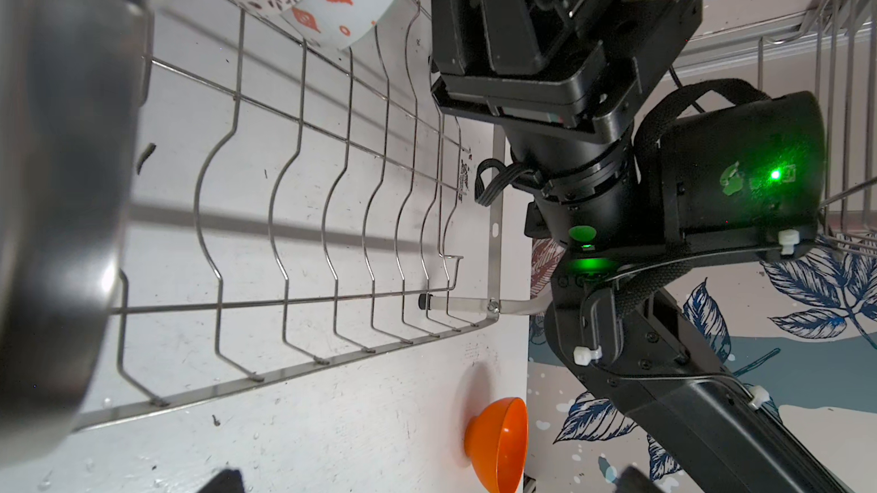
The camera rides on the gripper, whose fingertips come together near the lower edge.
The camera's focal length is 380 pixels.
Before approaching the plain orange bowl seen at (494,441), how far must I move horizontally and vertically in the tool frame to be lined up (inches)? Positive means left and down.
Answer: (-3.2, 10.8)
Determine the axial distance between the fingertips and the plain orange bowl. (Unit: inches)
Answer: 9.6
